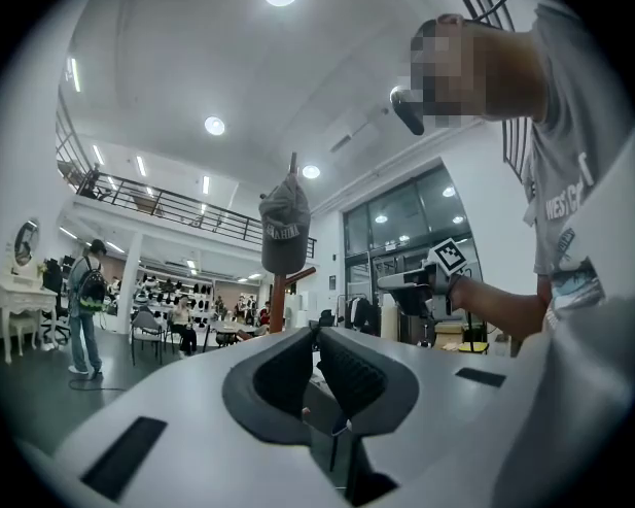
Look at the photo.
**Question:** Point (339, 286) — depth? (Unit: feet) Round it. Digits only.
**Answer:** 15

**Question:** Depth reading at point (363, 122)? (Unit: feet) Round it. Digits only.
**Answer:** 10

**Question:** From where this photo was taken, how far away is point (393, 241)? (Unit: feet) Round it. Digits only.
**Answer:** 12

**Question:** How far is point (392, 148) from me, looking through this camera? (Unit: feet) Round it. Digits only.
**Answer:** 11

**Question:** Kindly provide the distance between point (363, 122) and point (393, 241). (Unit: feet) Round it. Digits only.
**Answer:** 10

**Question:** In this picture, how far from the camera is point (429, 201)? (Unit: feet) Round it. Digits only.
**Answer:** 11

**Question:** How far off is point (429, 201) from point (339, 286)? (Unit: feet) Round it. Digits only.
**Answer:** 11

